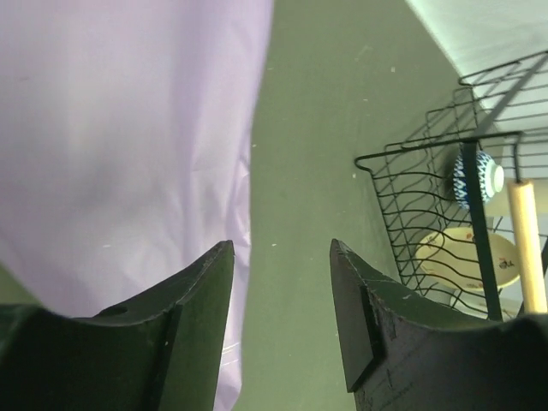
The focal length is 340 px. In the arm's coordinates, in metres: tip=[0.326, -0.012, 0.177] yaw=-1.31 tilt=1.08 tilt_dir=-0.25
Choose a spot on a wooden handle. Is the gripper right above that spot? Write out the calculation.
Wooden handle: at (520, 192)
Spot straight below the gripper: (149, 232)
Gap right in the image ~ 0.251 m
Gap up in the image ~ 0.031 m
Image right, in the arm's axes = (cos(yaw), sin(yaw)) = (cos(-1.31), sin(-1.31)) = (0.258, -0.966)
Image up, in the arm's axes = (-sin(yaw), cos(yaw)) = (0.966, 0.258)
Move = gap right * image right + gap up * image up = 0.251 * (0.258, -0.966) + 0.031 * (0.966, 0.258) = (0.095, -0.234) m
Target = tip + move = (0.326, -0.012) + (0.095, -0.234) = (0.421, -0.246) m
Distance to move = sqrt(0.095**2 + (-0.234)**2) = 0.253 m
Lined up (within 0.02 m)? 0.253 >= 0.02, so no
